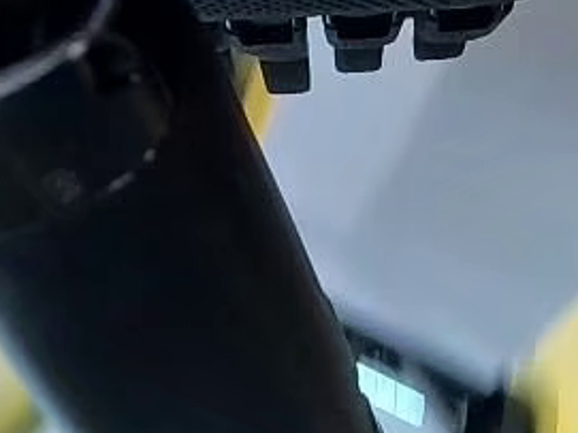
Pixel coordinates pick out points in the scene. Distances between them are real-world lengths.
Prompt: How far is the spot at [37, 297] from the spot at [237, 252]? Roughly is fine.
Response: 2 centimeters

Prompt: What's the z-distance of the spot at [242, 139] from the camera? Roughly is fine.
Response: 6 centimeters

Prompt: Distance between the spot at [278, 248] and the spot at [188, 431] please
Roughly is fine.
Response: 2 centimeters

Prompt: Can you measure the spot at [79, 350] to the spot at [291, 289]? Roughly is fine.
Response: 2 centimeters

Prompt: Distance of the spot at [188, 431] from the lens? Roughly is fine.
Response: 7 centimeters

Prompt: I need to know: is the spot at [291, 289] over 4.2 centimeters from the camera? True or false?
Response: true

